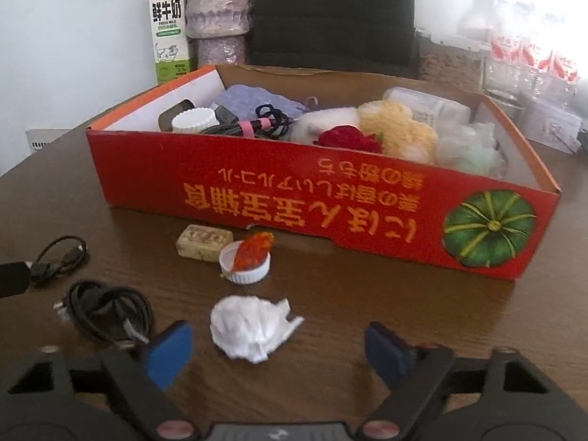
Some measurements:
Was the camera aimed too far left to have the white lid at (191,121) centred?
no
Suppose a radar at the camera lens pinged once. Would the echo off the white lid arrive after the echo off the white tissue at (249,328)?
yes
